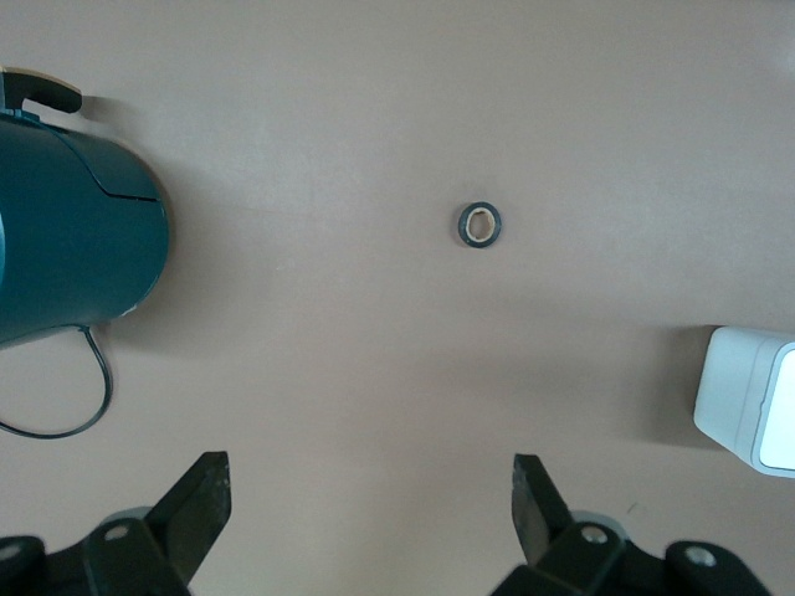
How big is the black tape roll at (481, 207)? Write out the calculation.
True size: about 5.5 cm
Opposite edges: (480, 201), (480, 247)
Size in pixels = 247 - 201 = 46 px
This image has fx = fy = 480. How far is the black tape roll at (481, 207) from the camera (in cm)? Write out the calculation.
Depth = focal length * true size / size in pixels = 480 * 5.5 / 46 = 57.4 cm
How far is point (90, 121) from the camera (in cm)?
57.6
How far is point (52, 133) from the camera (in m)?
0.463
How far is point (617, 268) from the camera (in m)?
0.602
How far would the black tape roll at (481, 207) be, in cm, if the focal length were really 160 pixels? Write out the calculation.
Depth = focal length * true size / size in pixels = 160 * 5.5 / 46 = 19.1 cm
